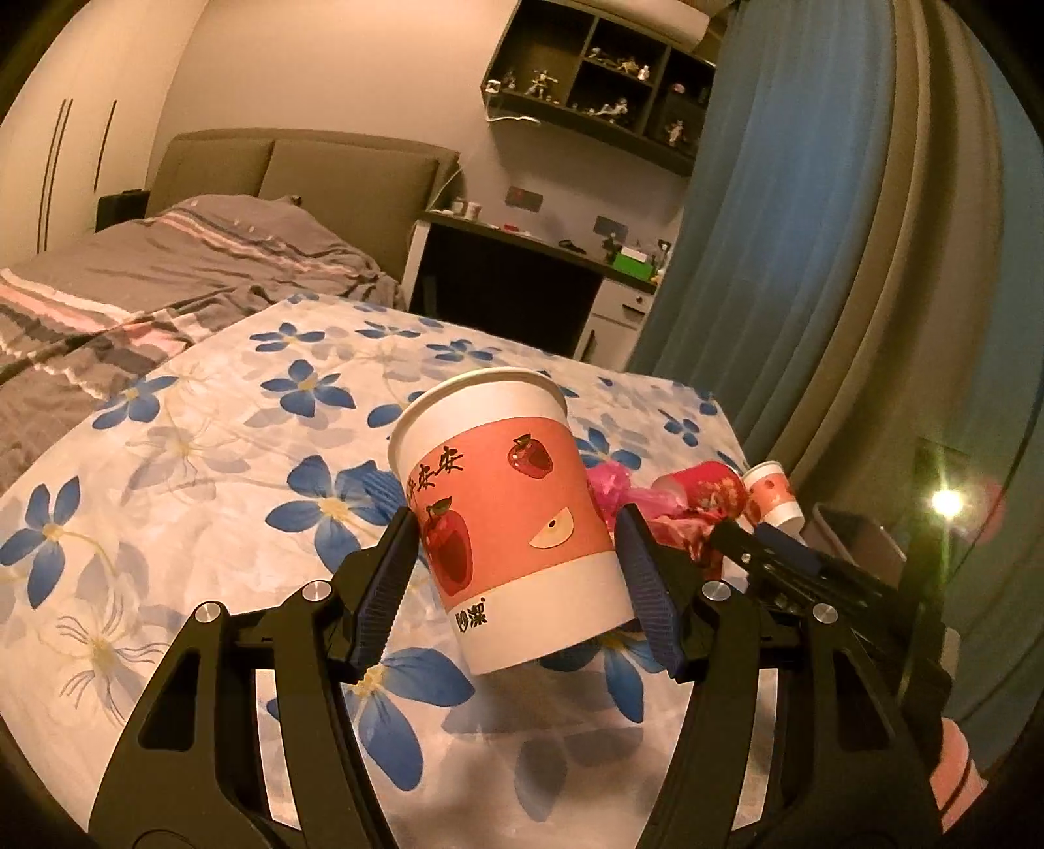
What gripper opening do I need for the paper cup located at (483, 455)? 4.9 cm
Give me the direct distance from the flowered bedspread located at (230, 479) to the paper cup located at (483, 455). 23.2 cm
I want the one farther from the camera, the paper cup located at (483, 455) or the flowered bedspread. The flowered bedspread
